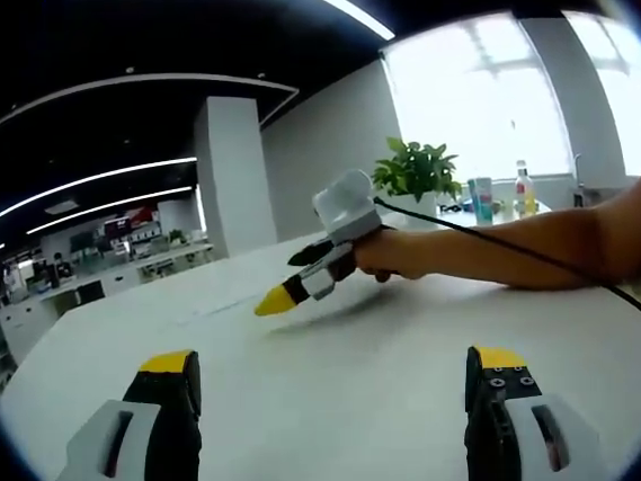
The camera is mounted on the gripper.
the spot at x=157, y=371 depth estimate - 7.1 cm
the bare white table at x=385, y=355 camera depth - 18.9 cm
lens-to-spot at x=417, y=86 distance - 200.3 cm
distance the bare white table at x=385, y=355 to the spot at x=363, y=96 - 287.0 cm
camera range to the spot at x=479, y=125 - 169.4 cm
